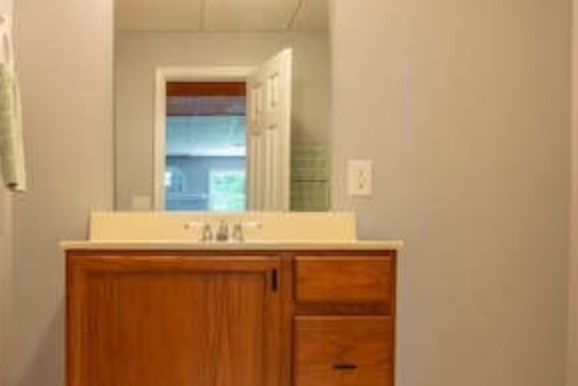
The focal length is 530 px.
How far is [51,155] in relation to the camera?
1788 mm

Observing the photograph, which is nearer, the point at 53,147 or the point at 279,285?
the point at 279,285

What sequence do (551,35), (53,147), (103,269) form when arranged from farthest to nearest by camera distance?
(551,35), (53,147), (103,269)

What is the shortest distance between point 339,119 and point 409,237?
0.49 meters

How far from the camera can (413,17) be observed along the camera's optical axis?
80.9 inches

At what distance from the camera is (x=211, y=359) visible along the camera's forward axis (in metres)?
1.39

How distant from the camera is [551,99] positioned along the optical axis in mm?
2111

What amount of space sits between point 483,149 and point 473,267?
0.42 meters

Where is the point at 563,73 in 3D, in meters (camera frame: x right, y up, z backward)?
(0.94, 0.41, -2.12)

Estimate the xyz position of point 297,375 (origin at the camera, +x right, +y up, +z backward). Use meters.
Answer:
(0.01, -0.50, -1.43)

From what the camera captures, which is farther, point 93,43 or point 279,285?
point 93,43

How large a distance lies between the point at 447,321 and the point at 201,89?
122 centimetres

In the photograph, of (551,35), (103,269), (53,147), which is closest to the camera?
(103,269)

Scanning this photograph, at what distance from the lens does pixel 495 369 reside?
200 centimetres

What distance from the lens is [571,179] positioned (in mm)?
2092

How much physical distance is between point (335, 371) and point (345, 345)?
8 centimetres

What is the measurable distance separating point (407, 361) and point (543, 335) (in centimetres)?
49

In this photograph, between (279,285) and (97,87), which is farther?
(97,87)

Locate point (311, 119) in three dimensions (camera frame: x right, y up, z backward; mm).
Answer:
(60, 256, -1966)

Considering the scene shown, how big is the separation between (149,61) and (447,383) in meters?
1.58

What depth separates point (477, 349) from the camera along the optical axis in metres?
1.99

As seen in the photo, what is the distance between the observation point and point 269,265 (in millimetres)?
1453

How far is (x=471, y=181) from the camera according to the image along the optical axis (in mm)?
2045
